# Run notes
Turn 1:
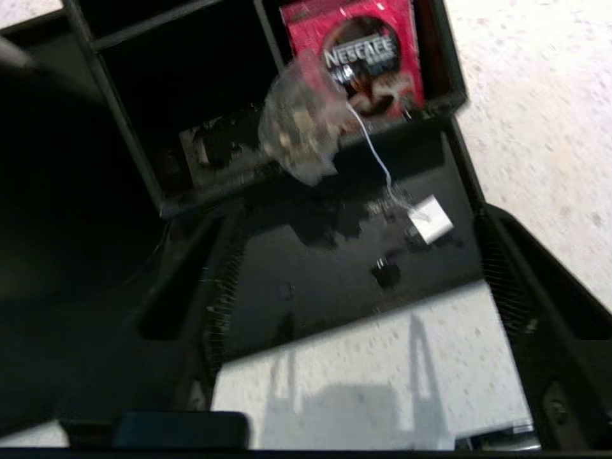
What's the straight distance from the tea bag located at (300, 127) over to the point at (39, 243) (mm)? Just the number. 124
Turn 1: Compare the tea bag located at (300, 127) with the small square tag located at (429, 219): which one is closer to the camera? tea bag
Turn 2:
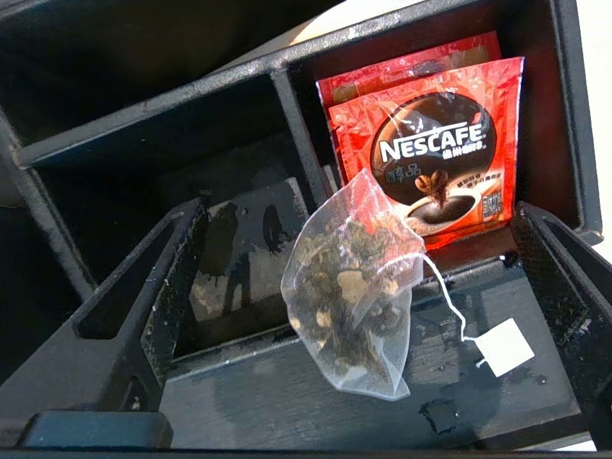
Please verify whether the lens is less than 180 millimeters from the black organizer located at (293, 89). Yes
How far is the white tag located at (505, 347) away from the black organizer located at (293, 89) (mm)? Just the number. 148
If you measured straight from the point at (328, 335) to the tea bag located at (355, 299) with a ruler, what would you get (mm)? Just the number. 12
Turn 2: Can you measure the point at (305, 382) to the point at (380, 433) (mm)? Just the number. 43
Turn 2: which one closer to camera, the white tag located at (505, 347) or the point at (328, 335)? point at (328, 335)
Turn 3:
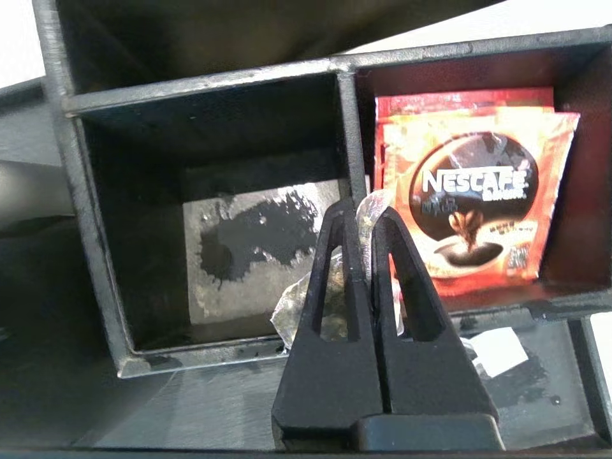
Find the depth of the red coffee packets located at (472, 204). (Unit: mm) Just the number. 141
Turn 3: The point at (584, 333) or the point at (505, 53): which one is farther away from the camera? point at (584, 333)
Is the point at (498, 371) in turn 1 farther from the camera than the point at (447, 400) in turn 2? Yes
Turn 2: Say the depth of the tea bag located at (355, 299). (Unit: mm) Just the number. 113
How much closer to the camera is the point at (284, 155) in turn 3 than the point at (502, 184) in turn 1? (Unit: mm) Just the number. 55
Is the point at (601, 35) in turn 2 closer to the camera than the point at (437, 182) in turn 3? No
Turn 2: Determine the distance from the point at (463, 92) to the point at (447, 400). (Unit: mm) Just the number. 139
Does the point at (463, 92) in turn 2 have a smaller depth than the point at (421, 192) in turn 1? Yes
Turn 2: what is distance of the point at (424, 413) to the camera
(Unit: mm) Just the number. 189
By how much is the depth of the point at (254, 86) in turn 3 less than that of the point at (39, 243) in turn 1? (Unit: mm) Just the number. 60
